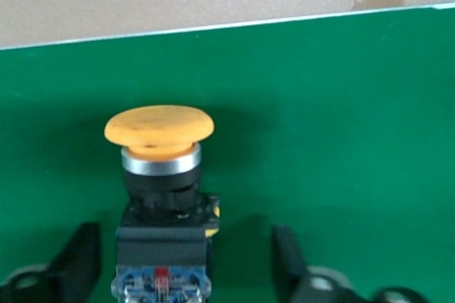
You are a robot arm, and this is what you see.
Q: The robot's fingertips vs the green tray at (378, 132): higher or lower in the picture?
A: The robot's fingertips are lower in the picture.
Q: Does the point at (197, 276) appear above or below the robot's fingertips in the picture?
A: In the picture, the point at (197, 276) is below the robot's fingertips.
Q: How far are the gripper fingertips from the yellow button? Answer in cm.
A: Around 5.6 centimeters, I'd say.
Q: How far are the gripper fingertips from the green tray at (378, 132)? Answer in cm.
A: Around 9.1 centimeters, I'd say.
